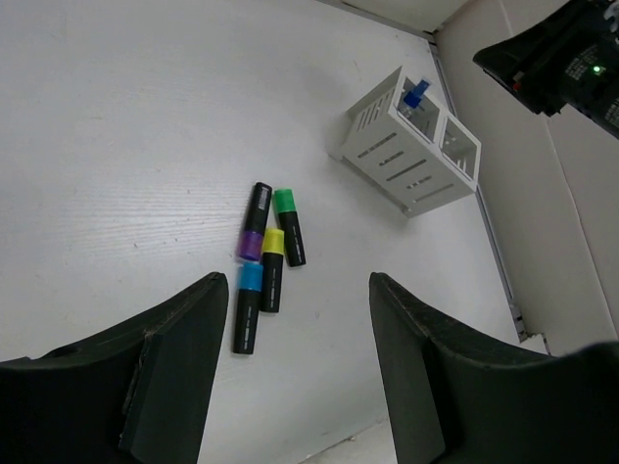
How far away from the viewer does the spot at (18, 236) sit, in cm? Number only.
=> 35.0
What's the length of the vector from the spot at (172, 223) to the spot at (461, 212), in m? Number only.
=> 0.563
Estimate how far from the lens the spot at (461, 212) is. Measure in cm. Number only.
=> 76.0
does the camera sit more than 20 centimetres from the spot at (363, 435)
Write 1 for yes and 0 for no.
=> 1
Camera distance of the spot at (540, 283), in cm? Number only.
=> 78.5
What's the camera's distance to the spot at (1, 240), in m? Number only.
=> 0.343
